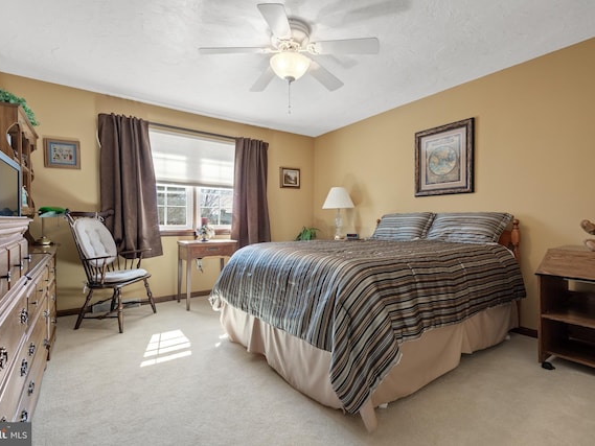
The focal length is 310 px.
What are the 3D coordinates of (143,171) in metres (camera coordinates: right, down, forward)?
(-1.81, -0.60, 3.56)

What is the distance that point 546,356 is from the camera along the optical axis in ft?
7.03

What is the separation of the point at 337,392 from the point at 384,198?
297cm

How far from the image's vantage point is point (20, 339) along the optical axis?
1.20 metres

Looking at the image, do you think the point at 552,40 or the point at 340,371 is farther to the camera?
the point at 552,40

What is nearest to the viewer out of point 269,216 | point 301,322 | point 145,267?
point 301,322

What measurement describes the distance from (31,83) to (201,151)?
1.78m

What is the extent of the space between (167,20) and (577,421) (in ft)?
11.2

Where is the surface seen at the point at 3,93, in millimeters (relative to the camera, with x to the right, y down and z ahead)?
(-2062, -909, 2115)

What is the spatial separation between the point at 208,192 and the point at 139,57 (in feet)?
6.18

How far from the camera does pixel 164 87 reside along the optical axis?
3.22 metres

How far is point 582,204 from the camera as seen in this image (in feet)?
8.01

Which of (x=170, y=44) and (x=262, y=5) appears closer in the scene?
(x=262, y=5)

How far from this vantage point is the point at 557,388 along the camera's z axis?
1.86 metres

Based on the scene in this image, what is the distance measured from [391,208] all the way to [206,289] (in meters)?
2.69

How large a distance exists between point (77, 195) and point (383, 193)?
141 inches

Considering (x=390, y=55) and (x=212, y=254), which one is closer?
(x=390, y=55)

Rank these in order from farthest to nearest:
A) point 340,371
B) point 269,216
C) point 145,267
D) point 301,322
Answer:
1. point 269,216
2. point 145,267
3. point 301,322
4. point 340,371

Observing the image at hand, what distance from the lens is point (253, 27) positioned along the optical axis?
7.31 feet

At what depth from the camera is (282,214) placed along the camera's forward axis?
16.0 ft

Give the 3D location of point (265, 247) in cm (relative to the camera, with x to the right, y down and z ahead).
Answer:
(-26, 19, 245)

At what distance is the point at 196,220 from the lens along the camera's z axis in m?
4.10

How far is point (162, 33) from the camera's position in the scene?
229 cm
